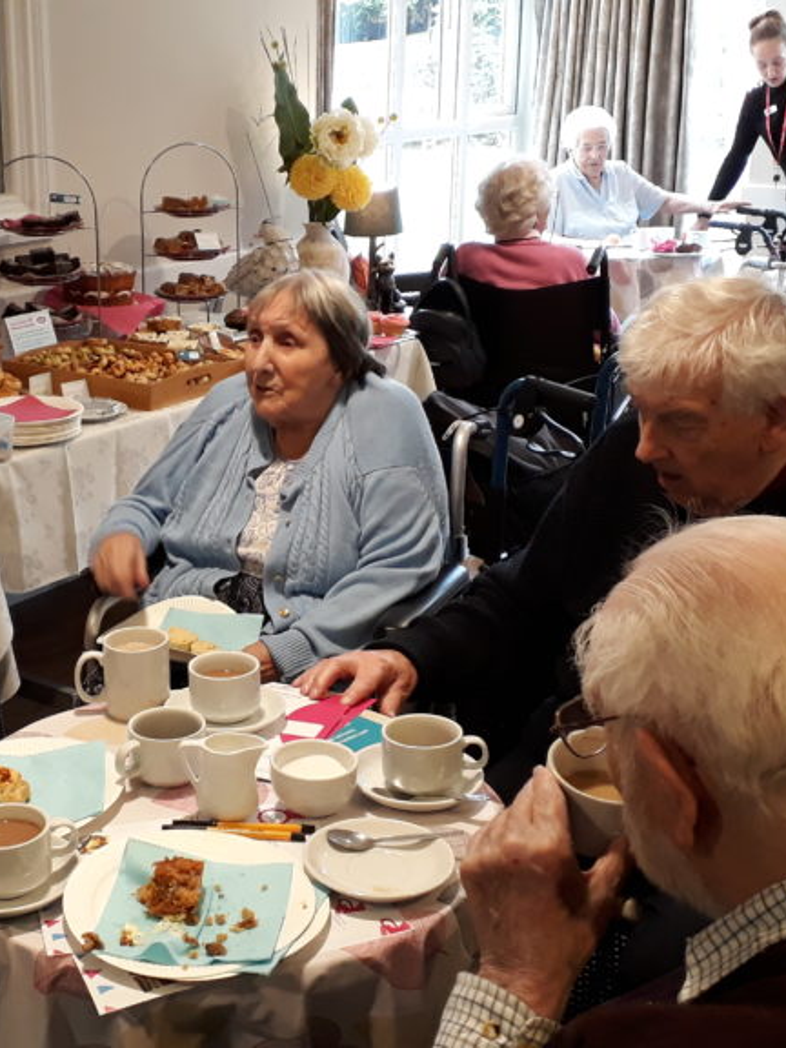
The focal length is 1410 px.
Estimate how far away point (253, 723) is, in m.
1.76
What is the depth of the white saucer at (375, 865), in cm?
143.3
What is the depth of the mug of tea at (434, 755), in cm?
156.5
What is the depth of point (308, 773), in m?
1.54
